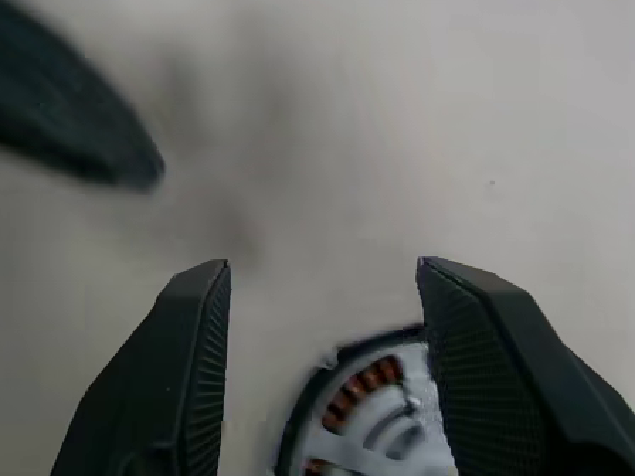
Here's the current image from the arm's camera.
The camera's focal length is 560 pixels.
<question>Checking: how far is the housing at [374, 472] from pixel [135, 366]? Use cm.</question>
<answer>9.7 cm</answer>
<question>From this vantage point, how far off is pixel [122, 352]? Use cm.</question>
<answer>6.9 cm</answer>
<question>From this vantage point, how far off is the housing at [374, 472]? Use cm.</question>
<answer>14.6 cm</answer>
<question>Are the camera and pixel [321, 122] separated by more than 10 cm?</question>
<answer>Yes</answer>
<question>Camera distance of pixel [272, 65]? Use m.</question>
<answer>0.197 m</answer>
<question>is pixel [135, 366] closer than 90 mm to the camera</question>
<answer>Yes</answer>
